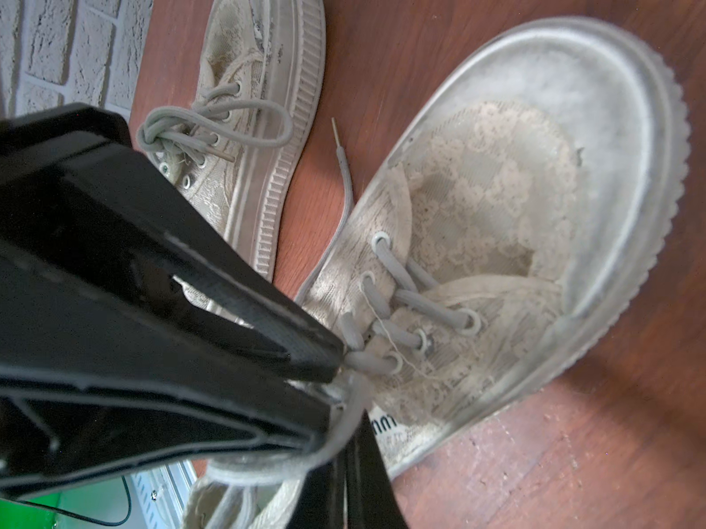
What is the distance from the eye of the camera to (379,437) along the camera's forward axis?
11.2 cm

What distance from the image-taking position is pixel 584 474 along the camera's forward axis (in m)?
0.117

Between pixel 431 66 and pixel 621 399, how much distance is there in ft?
0.513

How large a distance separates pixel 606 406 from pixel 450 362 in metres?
0.067

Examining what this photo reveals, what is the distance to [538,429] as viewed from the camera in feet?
0.410

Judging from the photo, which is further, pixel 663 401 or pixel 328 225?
pixel 328 225

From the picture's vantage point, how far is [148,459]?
80 millimetres

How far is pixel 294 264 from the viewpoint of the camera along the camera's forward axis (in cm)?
20.1

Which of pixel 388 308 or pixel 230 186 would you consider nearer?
pixel 388 308

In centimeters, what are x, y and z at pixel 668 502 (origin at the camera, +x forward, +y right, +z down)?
(10.5, 10.7, 7.6)

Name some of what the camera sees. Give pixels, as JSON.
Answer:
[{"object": "lace", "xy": [353, 403]}]

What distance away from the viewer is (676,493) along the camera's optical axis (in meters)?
0.104

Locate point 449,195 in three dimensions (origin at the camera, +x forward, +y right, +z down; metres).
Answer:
(0.107, 0.034, -0.023)

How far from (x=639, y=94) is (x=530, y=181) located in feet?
0.089

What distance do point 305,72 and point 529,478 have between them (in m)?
0.222

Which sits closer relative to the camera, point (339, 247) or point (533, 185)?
point (533, 185)

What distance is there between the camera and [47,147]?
70 millimetres

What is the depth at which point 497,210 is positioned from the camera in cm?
9.8
